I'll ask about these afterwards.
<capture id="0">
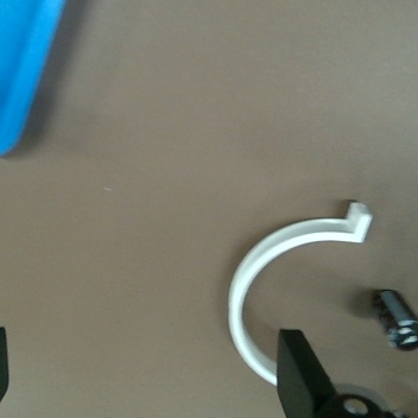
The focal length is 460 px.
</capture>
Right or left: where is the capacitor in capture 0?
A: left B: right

B: right

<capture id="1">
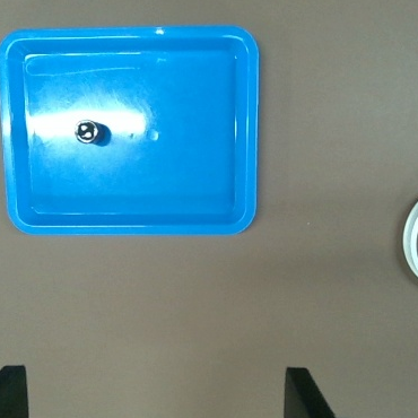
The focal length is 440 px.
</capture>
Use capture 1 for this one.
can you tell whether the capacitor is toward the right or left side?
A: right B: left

B: left

